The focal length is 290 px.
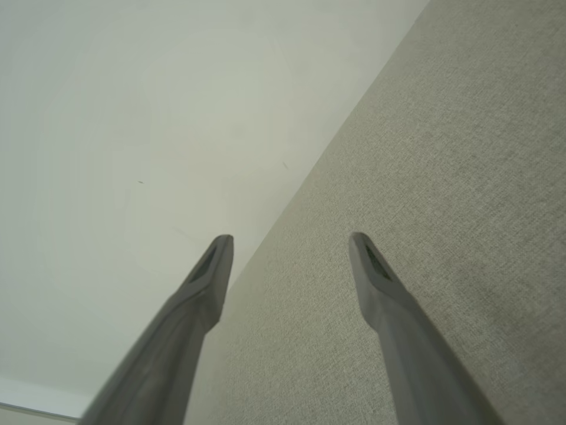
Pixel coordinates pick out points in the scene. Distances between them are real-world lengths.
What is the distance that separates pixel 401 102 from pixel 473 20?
0.083 m

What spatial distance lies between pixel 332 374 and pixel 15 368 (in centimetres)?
128.2

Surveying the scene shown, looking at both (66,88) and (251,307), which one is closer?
(251,307)

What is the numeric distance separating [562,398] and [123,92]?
667 mm

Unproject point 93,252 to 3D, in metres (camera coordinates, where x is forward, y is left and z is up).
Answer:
(0.727, 0.459, -0.098)

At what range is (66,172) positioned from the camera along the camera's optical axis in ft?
2.059

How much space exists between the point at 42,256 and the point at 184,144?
0.488 m

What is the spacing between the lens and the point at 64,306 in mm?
818

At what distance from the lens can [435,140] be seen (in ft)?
0.697

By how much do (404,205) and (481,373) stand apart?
0.393 ft

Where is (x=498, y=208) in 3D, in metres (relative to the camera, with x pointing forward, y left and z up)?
(0.148, -0.117, 0.002)

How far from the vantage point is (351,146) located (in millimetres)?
344

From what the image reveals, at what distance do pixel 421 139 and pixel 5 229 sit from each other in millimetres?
894

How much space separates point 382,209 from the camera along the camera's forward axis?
0.230 meters

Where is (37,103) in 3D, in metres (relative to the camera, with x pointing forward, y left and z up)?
(0.559, 0.446, 0.199)

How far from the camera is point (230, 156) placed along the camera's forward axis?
608mm

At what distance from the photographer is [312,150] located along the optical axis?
59.9cm

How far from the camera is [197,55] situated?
522mm

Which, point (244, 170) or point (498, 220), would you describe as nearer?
point (498, 220)

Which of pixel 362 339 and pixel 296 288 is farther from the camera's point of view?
pixel 296 288

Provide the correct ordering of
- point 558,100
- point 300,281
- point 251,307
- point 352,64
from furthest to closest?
point 352,64
point 251,307
point 300,281
point 558,100

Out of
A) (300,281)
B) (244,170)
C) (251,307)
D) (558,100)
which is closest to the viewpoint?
(558,100)

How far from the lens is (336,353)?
20.7cm
